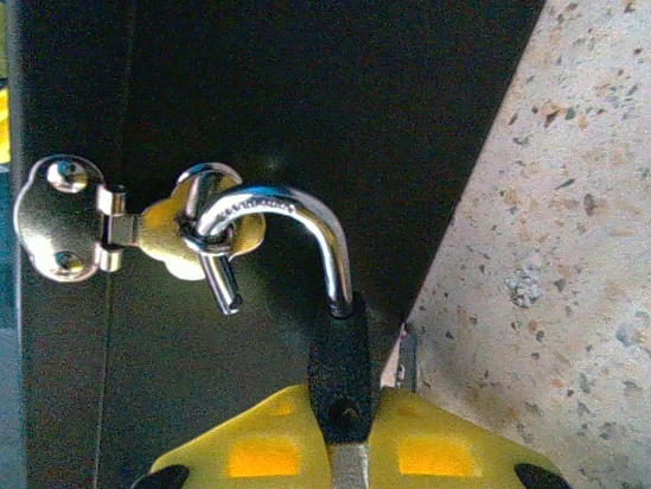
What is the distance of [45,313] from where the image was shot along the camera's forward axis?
88 millimetres

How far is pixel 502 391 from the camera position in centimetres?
9.2

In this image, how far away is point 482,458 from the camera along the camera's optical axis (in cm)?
6.4

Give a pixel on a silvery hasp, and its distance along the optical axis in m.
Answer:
[63,230], 0.077 m

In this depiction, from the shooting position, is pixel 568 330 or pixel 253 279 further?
pixel 253 279

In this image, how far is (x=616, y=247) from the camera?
2.86 inches

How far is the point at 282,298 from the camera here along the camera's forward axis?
107mm

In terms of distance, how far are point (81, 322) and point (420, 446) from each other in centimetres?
6.7

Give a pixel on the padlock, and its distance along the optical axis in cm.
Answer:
(342, 351), 8.6 cm

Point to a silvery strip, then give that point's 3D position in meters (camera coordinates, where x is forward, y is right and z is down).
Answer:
[350, 486], at (0.081, 0.004, 0.042)

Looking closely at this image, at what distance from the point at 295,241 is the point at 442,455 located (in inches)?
1.97

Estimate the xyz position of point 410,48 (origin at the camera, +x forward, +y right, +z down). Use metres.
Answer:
(0.084, 0.016, -0.036)

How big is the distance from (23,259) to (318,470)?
0.197 ft

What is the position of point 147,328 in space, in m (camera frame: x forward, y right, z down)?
(0.099, -0.037, 0.018)

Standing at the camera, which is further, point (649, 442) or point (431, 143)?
point (431, 143)

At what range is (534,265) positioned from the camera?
8.7 cm

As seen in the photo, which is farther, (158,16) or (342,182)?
(342,182)

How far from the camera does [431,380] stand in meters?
0.113

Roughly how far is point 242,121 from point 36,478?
0.097 metres

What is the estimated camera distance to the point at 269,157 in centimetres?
8.7
